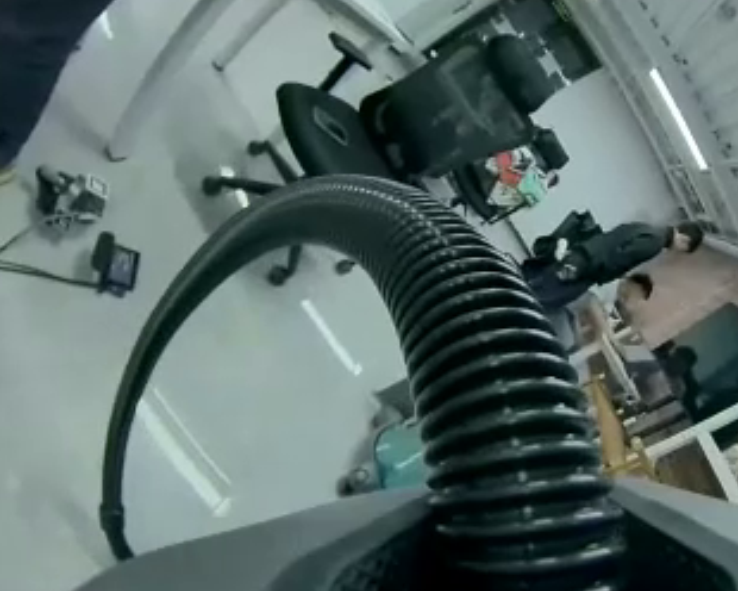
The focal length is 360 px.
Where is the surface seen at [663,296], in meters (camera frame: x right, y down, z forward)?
(3.302, -0.005, 3.196)

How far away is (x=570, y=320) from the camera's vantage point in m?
2.44

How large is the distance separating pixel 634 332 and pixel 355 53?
3233mm

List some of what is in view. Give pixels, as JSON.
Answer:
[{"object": "hose", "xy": [482, 387]}]

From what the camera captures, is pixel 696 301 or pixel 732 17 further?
pixel 696 301

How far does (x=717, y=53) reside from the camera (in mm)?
1777

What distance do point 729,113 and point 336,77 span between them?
3.62 meters

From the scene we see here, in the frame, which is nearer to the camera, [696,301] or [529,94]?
[529,94]

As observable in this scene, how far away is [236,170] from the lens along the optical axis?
1509 millimetres

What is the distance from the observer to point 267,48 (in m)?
2.15

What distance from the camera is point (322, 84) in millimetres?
1323

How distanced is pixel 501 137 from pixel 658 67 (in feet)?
10.19

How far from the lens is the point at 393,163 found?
148.6 cm

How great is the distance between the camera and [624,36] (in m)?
2.98

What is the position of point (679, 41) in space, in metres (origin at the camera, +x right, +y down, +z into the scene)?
(2.785, -2.714, 2.264)

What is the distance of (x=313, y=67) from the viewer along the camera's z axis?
2553mm

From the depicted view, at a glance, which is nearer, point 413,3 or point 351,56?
point 351,56

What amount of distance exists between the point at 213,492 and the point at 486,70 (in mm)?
1660
